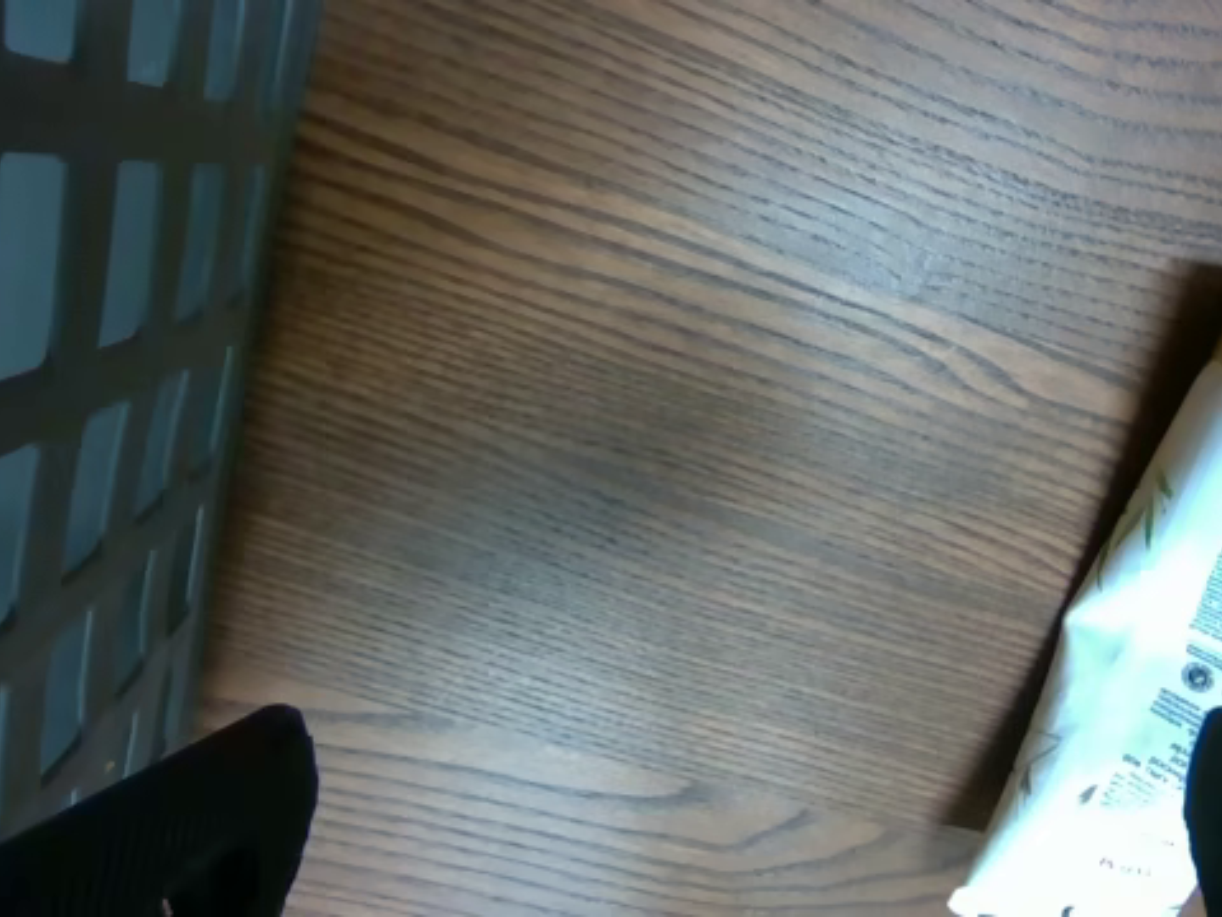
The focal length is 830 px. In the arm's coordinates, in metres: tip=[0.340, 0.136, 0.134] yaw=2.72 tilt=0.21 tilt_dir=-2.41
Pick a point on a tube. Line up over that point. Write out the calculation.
Tube: at (1205, 625)
Where the gripper would land: (691, 446)
Error right in the picture ≈ 0.149 m
Error up in the picture ≈ -0.051 m
Picture right, in the arm's axes = (cos(yaw), sin(yaw)) = (cos(2.72), sin(2.72)) = (-0.912, 0.409)
Picture up, in the arm's axes = (-sin(yaw), cos(yaw)) = (-0.409, -0.912)
Move = error right * picture right + error up * picture up = 0.149 * (-0.912, 0.409) + (-0.051) * (-0.409, -0.912) = (-0.115, 0.107) m
Target = tip + move = (0.340, 0.136) + (-0.115, 0.107) = (0.225, 0.243) m
Distance to move = sqrt((-0.115)^2 + 0.107^2) = 0.157 m
Lined up to begin with (within 0.02 m)? 0.157 >= 0.02, so no
